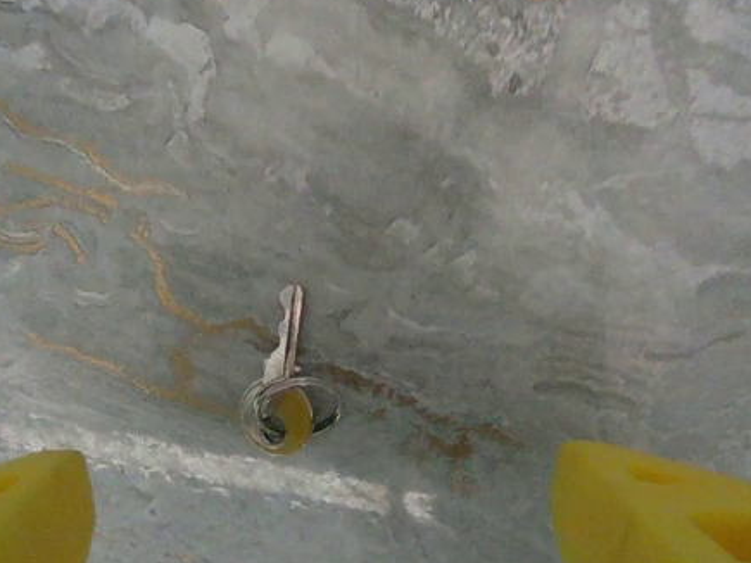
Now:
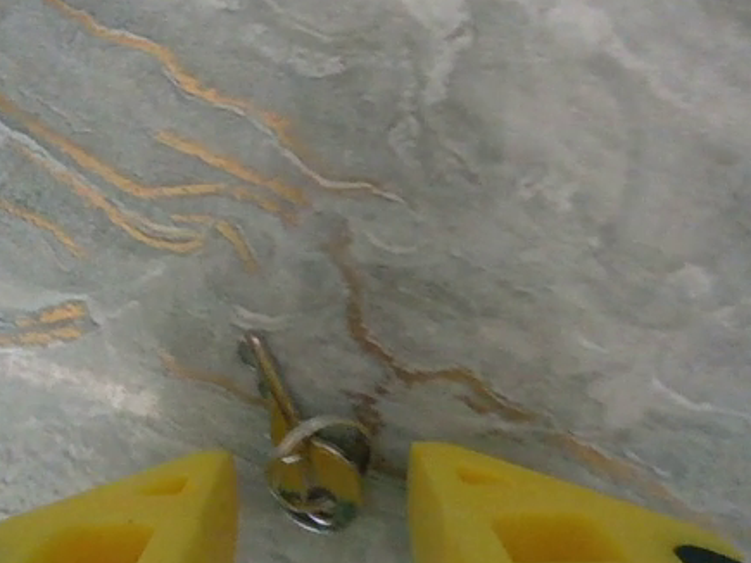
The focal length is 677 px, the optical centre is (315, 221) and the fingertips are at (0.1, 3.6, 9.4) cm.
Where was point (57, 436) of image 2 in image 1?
out of view
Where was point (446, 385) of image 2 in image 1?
[236, 333]
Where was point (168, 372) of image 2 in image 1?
[31, 346]
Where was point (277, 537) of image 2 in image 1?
[127, 472]
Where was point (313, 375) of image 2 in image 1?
[137, 336]
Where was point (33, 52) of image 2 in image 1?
out of view
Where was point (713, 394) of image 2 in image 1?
[436, 317]
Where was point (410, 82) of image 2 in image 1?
[177, 106]
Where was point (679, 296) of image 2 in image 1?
[396, 243]
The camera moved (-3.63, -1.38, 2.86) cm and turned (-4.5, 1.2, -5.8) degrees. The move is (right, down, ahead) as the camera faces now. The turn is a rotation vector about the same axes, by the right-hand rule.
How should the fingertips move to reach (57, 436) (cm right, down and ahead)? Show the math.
In image 1: out of view, so can't triangulate
Depth by eye ≈ 10.1 cm
Right of the camera = (x - centre x) * depth / focal length = (57 - 315) * 10.1 / 677 = -3.8 cm
Down from the camera = (y - centre y) * depth / focal length = (436 - 221) * 10.1 / 677 = 3.2 cm
From the fingertips = (right, down, depth) - fingertips = (-3.8, 3.2, 10.1) - (0.1, 3.6, 9.4) = (-3.9, -0.4, 0.7) cm
Would closing now pinch that exact spot? maybe
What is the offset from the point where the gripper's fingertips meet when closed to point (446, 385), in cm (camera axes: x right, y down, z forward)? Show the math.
In image 1: (236, 333)
Lens distortion: small
With the camera's turn undone = (236, 333) rotated by (4.5, -1.2, 5.8) degrees = (214, 270)
Parallax in x = 214 - 446 = -232 px
Pixels from centre = 214 - 315 = -101 px
Depth = (focal length * move right - pixels from centre * move ahead) / parallax = (677 * (-3.63) - (-101) * 2.86) / (-232) = (-2457.51 - (-288.86)) / (-232) = -2168.65 / (-232) = 9.3 cm
Right of the camera = (x - centre x) * depth / focal length = (446 - 315) * 9.3 / 677 = 1.8 cm
Down from the camera = (y - centre y) * depth / focal length = (385 - 221) * 9.3 / 677 = 2.3 cm
From the fingertips = (right, down, depth) - fingertips = (1.8, 2.3, 9.3) - (0.1, 3.6, 9.4) = (1.7, -1.3, -0.1) cm
Would closing now pinch that exact spot? maybe
